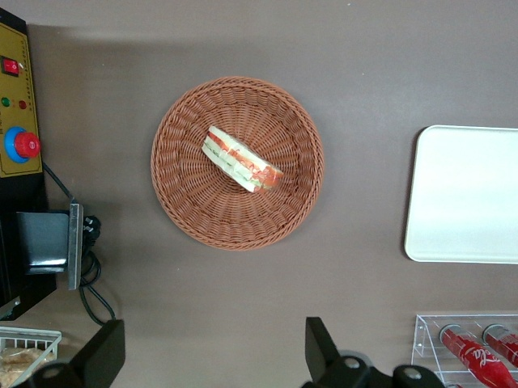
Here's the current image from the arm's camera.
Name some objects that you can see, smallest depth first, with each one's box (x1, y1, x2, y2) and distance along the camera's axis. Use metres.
- wrapped sandwich: [202, 126, 283, 192]; 0.475 m
- yellow control box: [0, 23, 42, 179]; 0.498 m
- red soda bottle: [439, 325, 518, 388]; 0.553 m
- brown wicker basket: [151, 77, 324, 251]; 0.581 m
- white rectangular tray: [405, 125, 518, 264]; 0.607 m
- white plastic basket: [0, 327, 62, 386]; 0.619 m
- clear plastic bin: [411, 314, 518, 388]; 0.661 m

